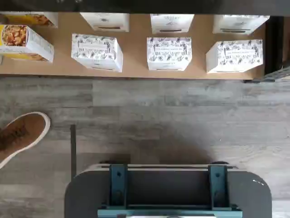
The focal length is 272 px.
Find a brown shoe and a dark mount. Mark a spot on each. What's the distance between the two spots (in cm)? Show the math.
Brown shoe: pixel (20, 136), depth: about 96.9 cm
Dark mount: pixel (167, 191), depth: about 67.8 cm
Gap in the image plane: about 51.0 cm
Depth gap = 96.9 - 67.8 = 29.1 cm
Straight-line distance = sqrt(gap in the image plane^2 + depth gap^2) = sqrt(51.0^2 + 29.1^2) = 58.7 cm
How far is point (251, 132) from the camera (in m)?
0.999
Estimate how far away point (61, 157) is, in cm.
102.0
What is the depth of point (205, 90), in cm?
100.3
